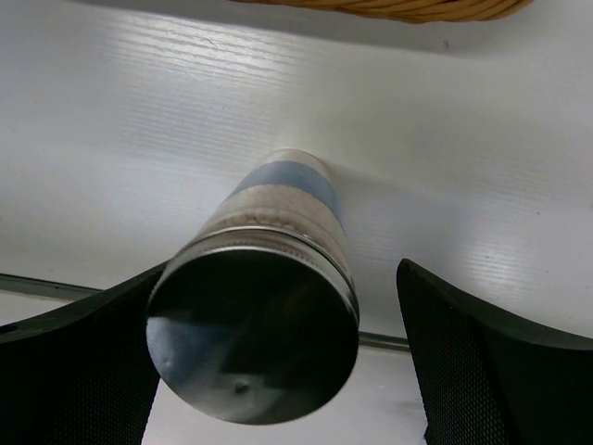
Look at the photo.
the point at <443, 82> depth (from camera) ... 21 cm
the point at <439, 246> depth (from camera) ... 24 cm
the point at <104, 232> depth (from camera) ... 25 cm
